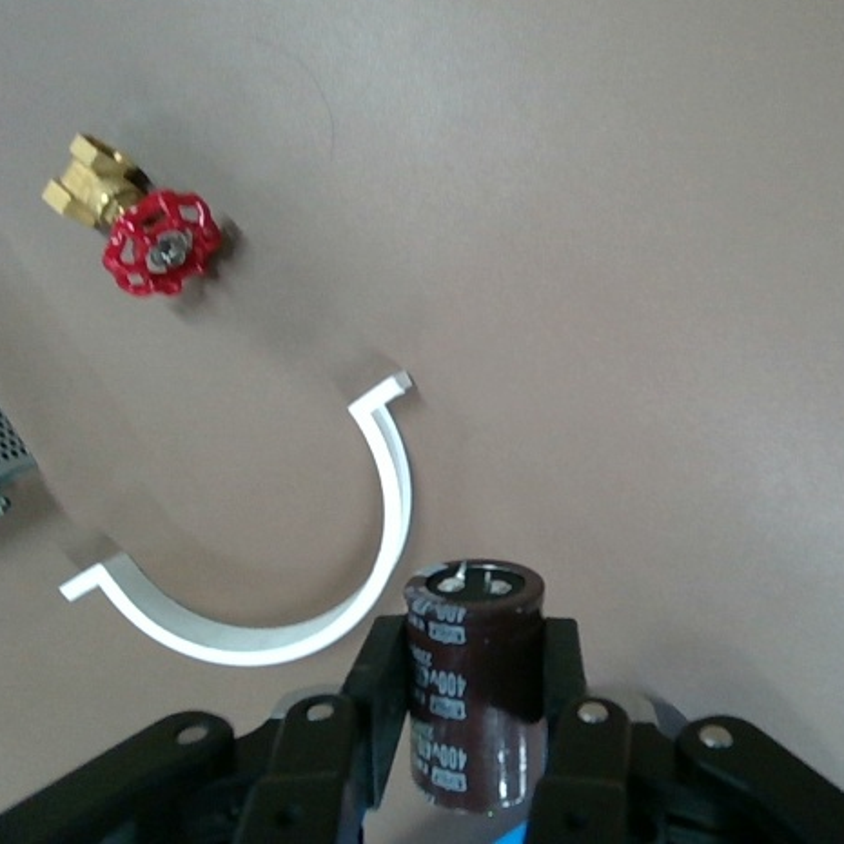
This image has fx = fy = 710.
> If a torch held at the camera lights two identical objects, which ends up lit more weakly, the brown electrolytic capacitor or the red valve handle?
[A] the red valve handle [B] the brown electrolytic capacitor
A
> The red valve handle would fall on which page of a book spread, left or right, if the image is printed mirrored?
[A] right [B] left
A
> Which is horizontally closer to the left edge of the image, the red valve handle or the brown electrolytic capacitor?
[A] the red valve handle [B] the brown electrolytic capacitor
A
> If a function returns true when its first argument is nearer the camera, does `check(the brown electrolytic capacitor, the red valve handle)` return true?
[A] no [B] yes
B
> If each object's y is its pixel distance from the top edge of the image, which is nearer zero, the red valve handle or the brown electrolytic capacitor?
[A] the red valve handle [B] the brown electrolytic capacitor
A
